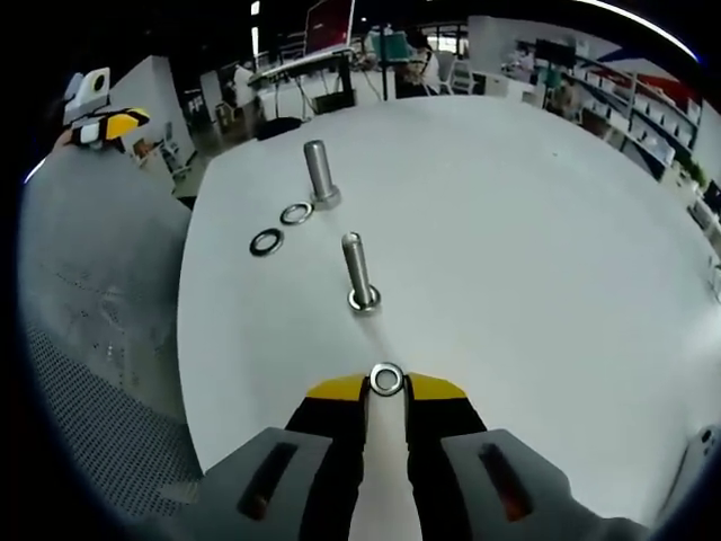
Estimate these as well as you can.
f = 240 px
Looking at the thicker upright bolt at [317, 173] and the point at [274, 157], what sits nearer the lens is the thicker upright bolt at [317, 173].
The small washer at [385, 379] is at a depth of 12 centimetres.
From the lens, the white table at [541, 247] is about 18 centimetres away.
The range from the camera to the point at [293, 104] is 153 centimetres.
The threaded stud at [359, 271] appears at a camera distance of 12 centimetres.
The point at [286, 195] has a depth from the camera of 26 centimetres.
